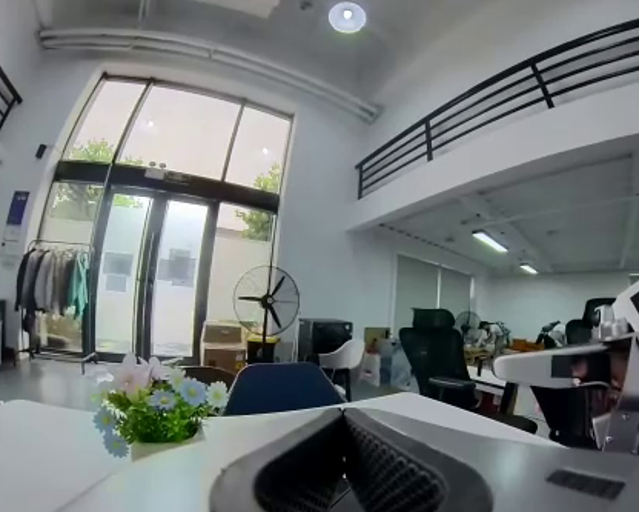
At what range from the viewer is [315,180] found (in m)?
3.863

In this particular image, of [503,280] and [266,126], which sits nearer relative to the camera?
[266,126]

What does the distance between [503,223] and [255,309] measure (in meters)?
3.941

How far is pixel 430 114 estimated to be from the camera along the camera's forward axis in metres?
2.782

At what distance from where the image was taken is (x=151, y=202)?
291.5cm

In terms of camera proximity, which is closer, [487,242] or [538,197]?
[538,197]

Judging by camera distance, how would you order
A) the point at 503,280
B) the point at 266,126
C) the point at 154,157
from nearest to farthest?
the point at 154,157 < the point at 266,126 < the point at 503,280

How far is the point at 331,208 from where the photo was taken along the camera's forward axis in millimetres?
3890

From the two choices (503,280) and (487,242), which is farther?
(503,280)

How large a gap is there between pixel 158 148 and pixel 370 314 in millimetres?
4296

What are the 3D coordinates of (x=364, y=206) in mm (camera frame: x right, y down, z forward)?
(694, -778, 3588)

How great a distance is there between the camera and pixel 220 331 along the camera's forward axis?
8.727ft

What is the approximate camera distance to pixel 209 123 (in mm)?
3473

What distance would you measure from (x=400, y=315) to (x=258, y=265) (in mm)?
2783

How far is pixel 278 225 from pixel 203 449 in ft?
11.025

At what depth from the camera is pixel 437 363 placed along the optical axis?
117.4 cm

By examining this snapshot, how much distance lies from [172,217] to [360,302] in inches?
124.06

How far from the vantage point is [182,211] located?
10.181 feet

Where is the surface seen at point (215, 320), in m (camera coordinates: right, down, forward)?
(-1.464, 0.864, 3.047)

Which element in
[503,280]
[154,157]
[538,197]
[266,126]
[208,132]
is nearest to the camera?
[538,197]

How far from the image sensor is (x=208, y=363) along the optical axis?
2.238 metres

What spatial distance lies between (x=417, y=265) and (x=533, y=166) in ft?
10.641

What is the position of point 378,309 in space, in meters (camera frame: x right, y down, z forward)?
(1.059, 0.955, 3.979)
